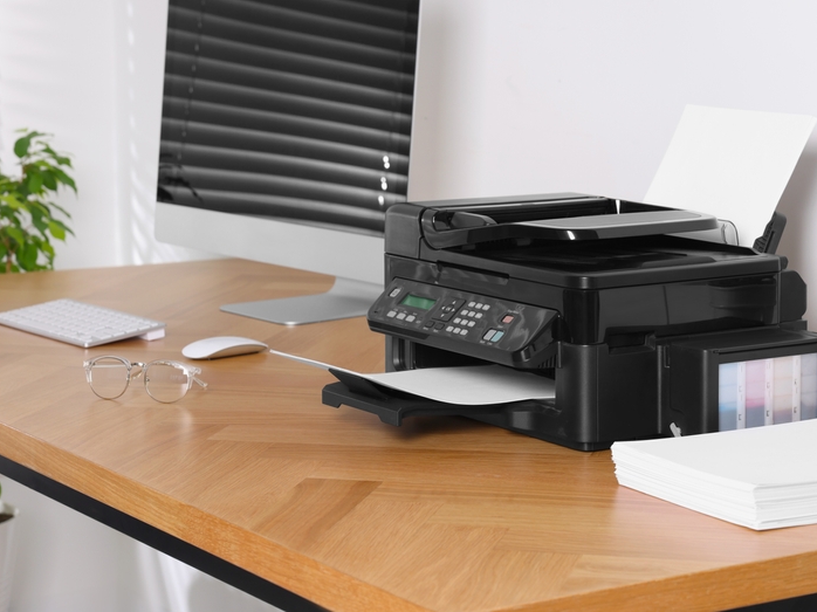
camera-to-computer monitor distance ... 2.58 m.
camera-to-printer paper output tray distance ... 1.85 m.
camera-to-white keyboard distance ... 2.37 m.
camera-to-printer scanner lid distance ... 2.00 m.
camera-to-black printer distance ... 1.79 m.
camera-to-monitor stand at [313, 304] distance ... 2.59 m.
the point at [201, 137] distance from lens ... 2.72 m.
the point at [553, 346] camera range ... 1.82 m.
